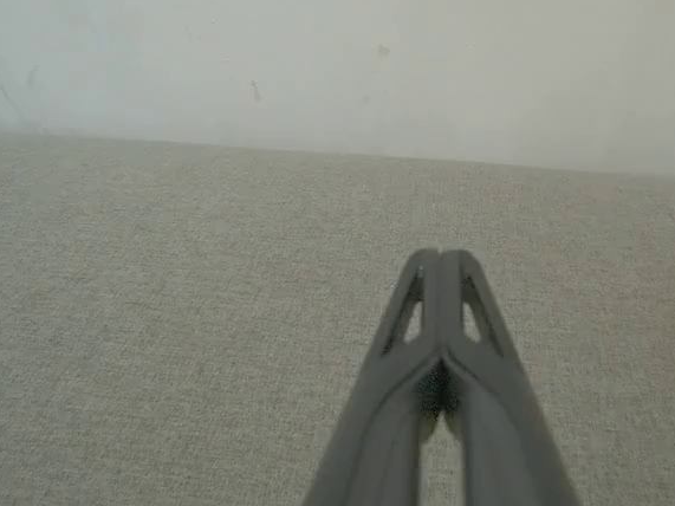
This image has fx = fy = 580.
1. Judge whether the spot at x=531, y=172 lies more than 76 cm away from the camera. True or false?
False.
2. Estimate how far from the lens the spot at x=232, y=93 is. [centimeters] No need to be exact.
57
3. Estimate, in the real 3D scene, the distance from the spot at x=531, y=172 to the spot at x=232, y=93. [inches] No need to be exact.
12
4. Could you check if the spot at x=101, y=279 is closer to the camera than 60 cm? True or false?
True.
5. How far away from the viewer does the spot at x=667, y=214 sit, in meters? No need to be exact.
0.35
